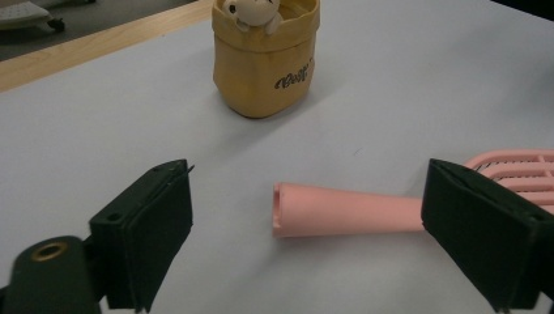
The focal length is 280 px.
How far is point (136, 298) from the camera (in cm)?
6.5
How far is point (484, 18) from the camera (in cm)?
36.2
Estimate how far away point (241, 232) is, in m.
0.174
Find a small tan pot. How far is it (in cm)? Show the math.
Pixel: (264, 64)
Opposite edges: (216, 58), (312, 58)
Apparent span = 312 - 216 = 96 px
True span ≈ 7.4 cm
Distance from the camera = focal length · true span / apparent span = 280 · 7.4 / 96 = 21.6 cm
